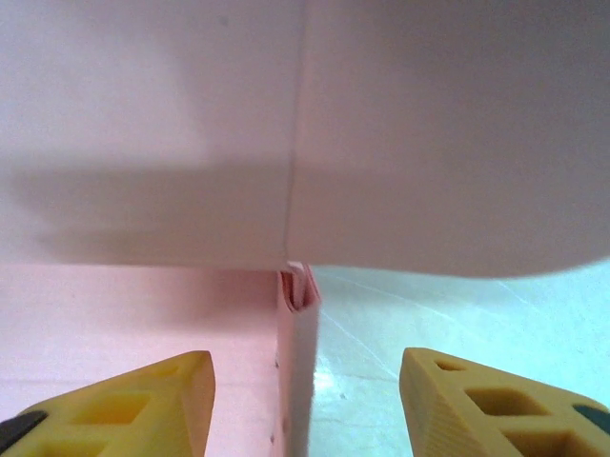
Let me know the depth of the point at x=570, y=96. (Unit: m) Roughly 0.106 m from the viewpoint.
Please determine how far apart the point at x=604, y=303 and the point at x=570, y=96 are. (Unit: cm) About 6.7 cm.
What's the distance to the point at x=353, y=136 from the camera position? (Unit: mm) Depth: 104 mm.
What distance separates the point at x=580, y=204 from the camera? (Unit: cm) Looks like 11.2 cm.
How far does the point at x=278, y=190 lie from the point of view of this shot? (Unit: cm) 10.6 cm, roughly.
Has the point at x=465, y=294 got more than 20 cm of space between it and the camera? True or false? false
